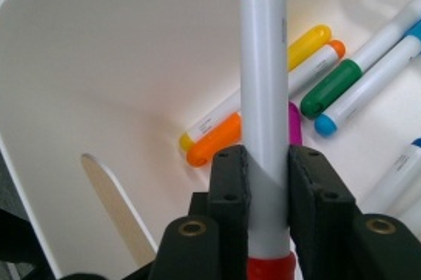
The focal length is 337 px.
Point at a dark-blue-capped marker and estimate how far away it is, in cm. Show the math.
Pixel: (408, 165)
Edge pixels: (391, 169), (409, 185)
Size in the image = √((409 - 391)² + (185 - 169)²) = 24 px
Actual size ≈ 1.5 cm
Depth = focal length × actual size / size in the image = 337 × 1.5 / 24 = 21.1 cm
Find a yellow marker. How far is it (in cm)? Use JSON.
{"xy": [312, 39], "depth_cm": 24.0}
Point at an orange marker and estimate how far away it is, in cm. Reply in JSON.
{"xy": [219, 139], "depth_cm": 23.0}
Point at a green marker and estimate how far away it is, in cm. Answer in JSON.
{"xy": [341, 80], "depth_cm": 22.7}
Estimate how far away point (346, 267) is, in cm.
7.0
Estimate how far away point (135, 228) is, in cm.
13.8
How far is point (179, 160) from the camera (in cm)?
23.7
